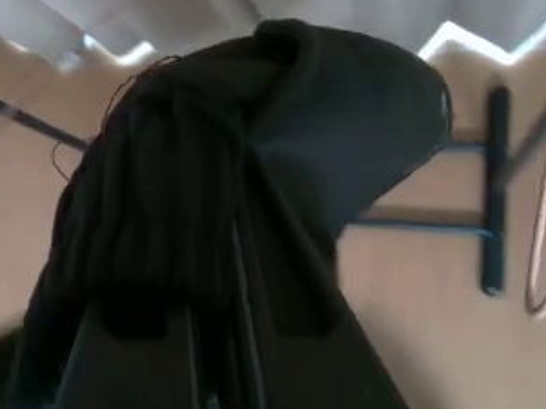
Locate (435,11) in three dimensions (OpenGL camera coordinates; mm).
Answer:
(279, 341, -1106)

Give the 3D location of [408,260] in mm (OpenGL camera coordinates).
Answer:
(262, -111, -1274)

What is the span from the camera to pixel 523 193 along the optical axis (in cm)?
124.7

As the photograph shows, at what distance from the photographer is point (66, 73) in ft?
4.841

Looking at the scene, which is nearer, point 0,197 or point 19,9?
point 19,9

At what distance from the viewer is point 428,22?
1148mm

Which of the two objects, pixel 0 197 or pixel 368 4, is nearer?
pixel 368 4

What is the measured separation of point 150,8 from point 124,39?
149 millimetres

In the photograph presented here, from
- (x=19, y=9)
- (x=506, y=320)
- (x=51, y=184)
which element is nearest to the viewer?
(x=19, y=9)

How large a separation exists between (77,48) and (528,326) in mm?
1023

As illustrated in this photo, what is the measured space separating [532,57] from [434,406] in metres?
0.706

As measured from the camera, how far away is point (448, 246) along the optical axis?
1.262 m

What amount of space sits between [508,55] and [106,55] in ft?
2.627

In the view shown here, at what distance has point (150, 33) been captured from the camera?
1.122 meters

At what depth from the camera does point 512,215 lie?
1.244 metres

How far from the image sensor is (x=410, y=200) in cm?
128.8

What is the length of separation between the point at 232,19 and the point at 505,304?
73.8 cm

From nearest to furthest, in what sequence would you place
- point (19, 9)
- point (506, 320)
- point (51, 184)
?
1. point (19, 9)
2. point (506, 320)
3. point (51, 184)

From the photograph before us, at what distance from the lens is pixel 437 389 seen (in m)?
1.231

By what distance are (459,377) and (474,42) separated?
2.101ft

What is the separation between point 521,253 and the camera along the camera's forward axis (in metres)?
1.234

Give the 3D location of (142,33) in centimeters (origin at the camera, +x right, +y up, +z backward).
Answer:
(-25.2, 33.4, -112.0)
